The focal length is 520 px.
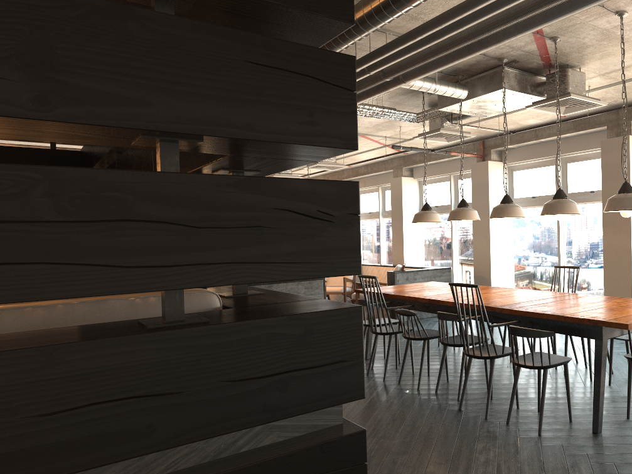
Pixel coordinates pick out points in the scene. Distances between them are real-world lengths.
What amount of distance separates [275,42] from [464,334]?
123 inches

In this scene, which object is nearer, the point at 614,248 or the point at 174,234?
the point at 174,234

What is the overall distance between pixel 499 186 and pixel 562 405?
5.52 meters

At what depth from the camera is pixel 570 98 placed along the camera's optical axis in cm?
464

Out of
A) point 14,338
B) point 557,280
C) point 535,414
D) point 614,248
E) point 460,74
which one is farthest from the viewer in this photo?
point 557,280

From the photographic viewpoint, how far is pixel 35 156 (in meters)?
6.12

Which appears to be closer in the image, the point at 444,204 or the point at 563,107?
the point at 563,107

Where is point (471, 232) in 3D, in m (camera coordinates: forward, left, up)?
(9.84, -2.94, 0.09)

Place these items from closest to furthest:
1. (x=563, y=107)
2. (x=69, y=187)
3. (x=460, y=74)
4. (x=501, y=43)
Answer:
1. (x=69, y=187)
2. (x=501, y=43)
3. (x=563, y=107)
4. (x=460, y=74)

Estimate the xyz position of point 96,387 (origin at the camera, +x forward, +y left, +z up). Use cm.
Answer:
(138, 47, -34)

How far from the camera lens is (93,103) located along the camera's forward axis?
1.39 m

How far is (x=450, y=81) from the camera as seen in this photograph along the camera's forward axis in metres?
5.19

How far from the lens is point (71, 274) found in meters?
1.37

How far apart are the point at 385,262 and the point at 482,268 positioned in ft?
13.8

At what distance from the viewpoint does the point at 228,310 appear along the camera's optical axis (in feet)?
5.77

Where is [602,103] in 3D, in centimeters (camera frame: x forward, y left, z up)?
(476, -282, 137)

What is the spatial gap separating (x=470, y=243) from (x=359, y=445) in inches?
343

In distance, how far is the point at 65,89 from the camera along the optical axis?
137cm

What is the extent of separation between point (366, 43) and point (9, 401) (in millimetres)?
4046

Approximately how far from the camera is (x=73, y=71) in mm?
1377

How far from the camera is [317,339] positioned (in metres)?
1.60

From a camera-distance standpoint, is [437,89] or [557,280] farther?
[557,280]

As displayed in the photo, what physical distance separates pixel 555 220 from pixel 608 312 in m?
4.85
